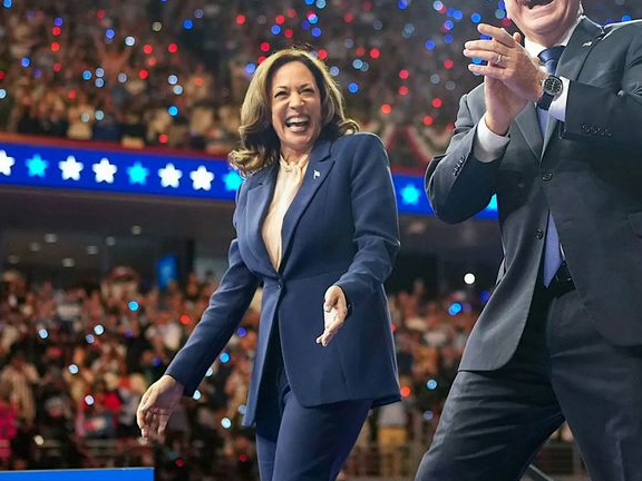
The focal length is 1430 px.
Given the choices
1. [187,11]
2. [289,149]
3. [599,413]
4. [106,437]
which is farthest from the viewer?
[187,11]

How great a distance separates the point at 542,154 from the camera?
2461mm

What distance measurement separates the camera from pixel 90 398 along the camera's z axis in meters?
11.9

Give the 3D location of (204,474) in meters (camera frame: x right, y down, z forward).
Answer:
(-0.91, 1.84, 11.30)

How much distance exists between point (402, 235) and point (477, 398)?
16269 mm

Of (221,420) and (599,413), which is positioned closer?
(599,413)

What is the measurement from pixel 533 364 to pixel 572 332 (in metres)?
0.10

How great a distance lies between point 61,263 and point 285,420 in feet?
52.0

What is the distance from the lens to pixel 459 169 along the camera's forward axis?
2.49 metres

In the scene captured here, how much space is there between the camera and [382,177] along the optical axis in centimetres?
317

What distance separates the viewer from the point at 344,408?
9.86 ft

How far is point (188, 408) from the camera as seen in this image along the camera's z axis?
12.0m

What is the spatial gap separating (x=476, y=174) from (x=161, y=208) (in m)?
14.6

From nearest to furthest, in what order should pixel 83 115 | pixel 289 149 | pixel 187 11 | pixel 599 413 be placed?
pixel 599 413, pixel 289 149, pixel 83 115, pixel 187 11

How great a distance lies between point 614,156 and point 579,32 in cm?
30

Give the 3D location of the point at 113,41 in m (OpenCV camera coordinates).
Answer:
(-2.46, -2.37, 17.21)

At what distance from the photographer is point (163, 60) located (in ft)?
56.0

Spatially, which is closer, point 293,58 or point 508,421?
point 508,421

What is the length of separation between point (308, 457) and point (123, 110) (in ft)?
44.3

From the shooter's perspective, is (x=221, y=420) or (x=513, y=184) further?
(x=221, y=420)

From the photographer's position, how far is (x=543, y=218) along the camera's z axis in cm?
246

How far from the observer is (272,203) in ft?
10.7

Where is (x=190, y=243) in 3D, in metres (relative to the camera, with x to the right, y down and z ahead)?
(-1.70, 0.04, 18.83)
